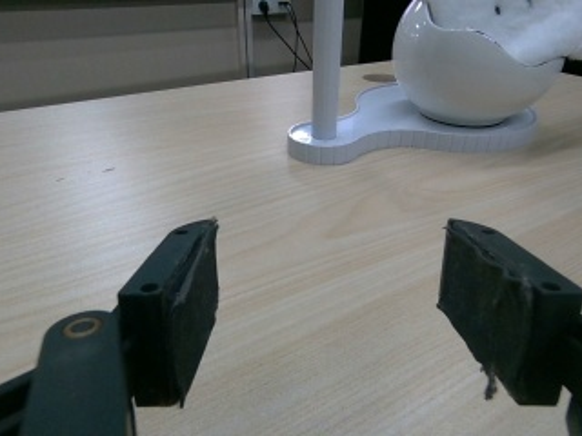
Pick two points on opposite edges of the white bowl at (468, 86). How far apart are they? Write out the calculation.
Real size ≈ 11.7 cm
Edge pixels: (393, 45), (531, 103)
Size in pixels = sqrt((531 - 393)^2 + (103 - 45)^2) = 150 px
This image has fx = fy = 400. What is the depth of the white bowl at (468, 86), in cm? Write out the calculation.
Distance from the camera = focal length * real size / size in pixels = 400 * 11.7 / 150 = 31.2 cm
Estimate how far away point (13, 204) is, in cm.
24.6
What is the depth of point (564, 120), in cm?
39.1
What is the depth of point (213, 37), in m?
1.443
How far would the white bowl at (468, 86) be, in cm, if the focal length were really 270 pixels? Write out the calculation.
Distance from the camera = focal length * real size / size in pixels = 270 * 11.7 / 150 = 21.1 cm
